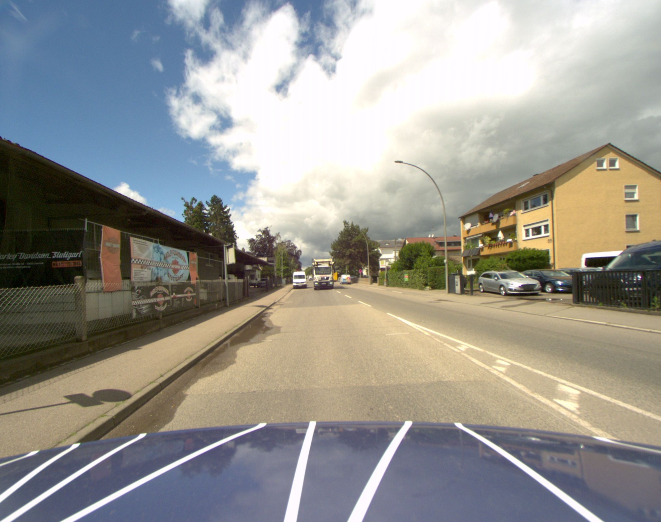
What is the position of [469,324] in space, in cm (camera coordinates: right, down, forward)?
(441, 207, 926)

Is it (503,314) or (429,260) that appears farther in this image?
(429,260)

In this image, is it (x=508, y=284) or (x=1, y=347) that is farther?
(x=508, y=284)

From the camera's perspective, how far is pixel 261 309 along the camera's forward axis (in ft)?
48.5

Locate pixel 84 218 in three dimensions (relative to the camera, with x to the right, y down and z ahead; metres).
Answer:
(-10.73, -1.85, 11.78)

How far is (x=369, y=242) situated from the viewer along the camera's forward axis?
5522cm

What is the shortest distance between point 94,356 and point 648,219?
40.2 m

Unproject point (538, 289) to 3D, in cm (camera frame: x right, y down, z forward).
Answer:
(1153, 166, 1650)

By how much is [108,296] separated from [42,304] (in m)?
1.31

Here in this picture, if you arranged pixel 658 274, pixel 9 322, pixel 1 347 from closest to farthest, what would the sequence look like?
pixel 1 347, pixel 9 322, pixel 658 274

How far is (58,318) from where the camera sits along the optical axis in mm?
6345

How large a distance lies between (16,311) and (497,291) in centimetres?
2151

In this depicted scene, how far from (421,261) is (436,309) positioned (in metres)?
13.9

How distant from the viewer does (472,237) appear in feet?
129

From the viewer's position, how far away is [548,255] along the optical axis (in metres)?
26.9

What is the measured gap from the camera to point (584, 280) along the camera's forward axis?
11350 mm

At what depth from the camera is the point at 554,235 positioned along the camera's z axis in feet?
88.3

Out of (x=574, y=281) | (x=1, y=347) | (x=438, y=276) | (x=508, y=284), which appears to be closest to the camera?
(x=1, y=347)

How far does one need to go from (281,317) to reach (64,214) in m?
9.59

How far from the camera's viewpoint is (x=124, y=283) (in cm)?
829

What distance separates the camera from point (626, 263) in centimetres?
1245

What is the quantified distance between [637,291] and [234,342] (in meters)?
13.3

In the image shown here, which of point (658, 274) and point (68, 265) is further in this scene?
point (658, 274)
